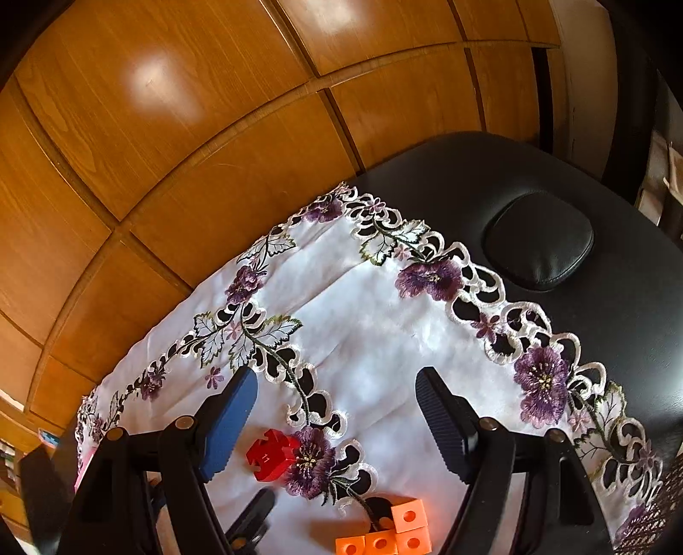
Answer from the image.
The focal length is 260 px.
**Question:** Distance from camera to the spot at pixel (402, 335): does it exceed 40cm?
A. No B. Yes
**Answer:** A.

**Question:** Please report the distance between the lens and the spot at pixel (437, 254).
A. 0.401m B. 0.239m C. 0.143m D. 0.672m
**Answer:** B.

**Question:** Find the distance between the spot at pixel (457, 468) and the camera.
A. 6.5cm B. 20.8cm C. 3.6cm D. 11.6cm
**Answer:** A.

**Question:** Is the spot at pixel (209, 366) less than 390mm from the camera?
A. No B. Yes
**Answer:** B.

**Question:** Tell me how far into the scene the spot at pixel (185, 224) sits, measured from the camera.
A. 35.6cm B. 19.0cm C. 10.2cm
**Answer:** A.

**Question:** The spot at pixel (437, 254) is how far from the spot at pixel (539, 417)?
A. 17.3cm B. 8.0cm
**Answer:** A.

